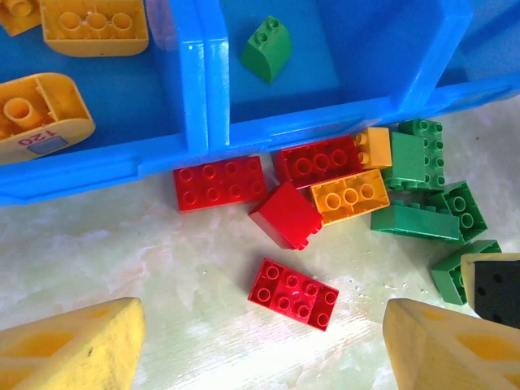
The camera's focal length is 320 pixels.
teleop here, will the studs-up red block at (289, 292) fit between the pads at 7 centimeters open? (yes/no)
Yes
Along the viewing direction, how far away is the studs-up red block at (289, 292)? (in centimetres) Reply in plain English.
The camera sees the studs-up red block at (289, 292) at a depth of 22.9 centimeters.
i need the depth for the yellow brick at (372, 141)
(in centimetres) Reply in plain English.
Measured from the camera, the yellow brick at (372, 141) is 25.3 centimeters away.
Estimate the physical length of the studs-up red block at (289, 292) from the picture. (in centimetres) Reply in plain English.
Tip to tip, the studs-up red block at (289, 292) measures about 6.2 centimeters.
